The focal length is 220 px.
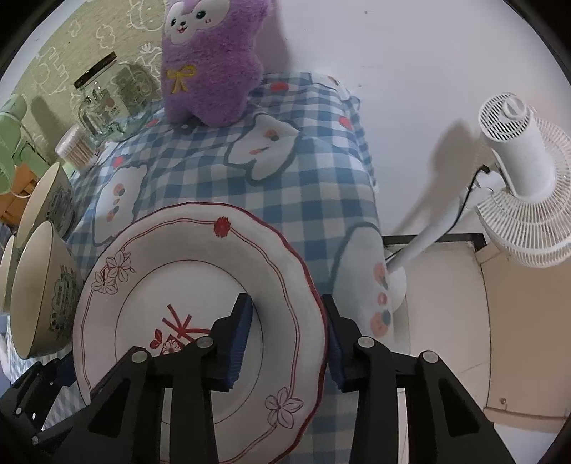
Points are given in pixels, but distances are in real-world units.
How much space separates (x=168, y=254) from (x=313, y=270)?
10.0 cm

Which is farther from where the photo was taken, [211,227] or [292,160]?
[292,160]

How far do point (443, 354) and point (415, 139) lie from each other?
86.8cm

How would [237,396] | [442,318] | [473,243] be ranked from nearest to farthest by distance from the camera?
1. [237,396]
2. [442,318]
3. [473,243]

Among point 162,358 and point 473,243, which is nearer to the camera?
point 162,358

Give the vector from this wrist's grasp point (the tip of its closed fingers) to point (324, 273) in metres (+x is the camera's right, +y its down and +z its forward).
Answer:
(0.025, -0.018, 0.010)

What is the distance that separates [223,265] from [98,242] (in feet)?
0.549

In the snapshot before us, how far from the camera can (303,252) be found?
146 millimetres

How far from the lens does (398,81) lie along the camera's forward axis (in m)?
0.247

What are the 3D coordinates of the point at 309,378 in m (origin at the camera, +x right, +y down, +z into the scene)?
(0.011, 0.057, 0.082)

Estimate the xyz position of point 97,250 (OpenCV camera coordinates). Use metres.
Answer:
(-0.197, 0.006, 0.169)

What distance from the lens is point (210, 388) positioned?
0.063m

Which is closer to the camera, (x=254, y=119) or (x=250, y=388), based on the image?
(x=250, y=388)

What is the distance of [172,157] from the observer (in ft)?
0.642

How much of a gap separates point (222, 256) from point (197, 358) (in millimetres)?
74

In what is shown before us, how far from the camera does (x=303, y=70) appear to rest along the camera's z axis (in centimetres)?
25.1

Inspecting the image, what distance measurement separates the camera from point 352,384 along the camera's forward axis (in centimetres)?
6.4

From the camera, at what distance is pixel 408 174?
46.1cm

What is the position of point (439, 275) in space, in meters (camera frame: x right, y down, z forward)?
(0.705, 0.135, 0.812)

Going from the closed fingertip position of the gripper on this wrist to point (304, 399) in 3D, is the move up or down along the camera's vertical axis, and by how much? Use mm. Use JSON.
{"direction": "down", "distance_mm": 29}

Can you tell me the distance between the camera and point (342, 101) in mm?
239

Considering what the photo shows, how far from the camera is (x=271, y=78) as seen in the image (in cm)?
24.0

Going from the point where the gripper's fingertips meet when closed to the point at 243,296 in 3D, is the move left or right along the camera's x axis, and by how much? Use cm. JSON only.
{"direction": "left", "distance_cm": 2.3}

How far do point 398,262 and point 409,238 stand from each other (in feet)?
1.068

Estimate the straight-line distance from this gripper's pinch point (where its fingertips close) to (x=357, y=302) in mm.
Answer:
45

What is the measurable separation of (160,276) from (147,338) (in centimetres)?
4.7

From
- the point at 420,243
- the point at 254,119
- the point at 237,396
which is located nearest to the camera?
the point at 237,396
